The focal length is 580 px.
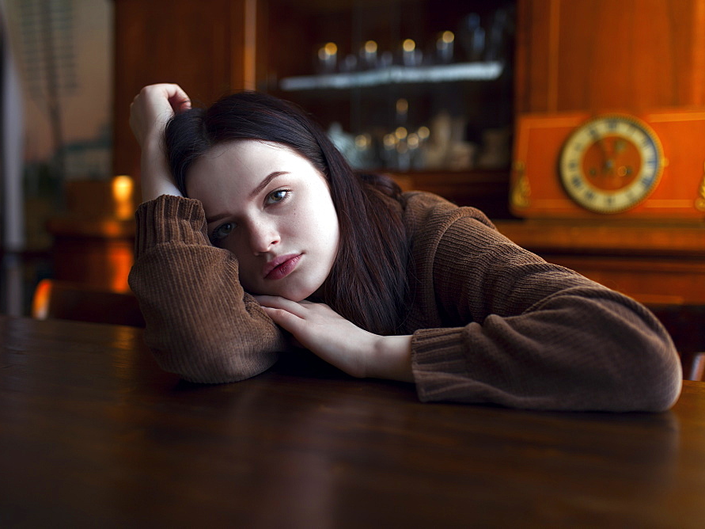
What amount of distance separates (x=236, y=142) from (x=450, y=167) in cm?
175

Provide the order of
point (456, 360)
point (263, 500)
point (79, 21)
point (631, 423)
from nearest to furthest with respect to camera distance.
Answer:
point (263, 500)
point (631, 423)
point (456, 360)
point (79, 21)

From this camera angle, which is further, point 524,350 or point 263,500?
point 524,350

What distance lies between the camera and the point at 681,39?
6.18ft

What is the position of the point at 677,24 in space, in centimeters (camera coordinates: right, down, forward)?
(104, -77, 188)

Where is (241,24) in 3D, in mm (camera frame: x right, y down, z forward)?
(-474, -1026, 2491)

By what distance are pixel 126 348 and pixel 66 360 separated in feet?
0.28

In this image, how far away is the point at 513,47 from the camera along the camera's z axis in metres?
2.27

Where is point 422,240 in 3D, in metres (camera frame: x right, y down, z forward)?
(0.10, -0.03, 0.80)

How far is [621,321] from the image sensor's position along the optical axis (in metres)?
0.50

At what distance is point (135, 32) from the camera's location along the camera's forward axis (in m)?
2.66

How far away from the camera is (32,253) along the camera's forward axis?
8.16 feet

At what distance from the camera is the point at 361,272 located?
2.54 ft

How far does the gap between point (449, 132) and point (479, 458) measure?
85.5 inches

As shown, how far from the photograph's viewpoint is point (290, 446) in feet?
1.32

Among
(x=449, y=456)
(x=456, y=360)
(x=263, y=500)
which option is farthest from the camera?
(x=456, y=360)

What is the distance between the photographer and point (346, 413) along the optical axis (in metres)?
0.47

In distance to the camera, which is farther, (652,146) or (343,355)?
(652,146)

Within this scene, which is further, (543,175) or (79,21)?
(79,21)

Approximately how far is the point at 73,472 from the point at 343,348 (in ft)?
0.98

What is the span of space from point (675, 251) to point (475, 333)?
1346mm

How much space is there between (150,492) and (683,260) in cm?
168

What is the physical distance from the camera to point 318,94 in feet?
8.87
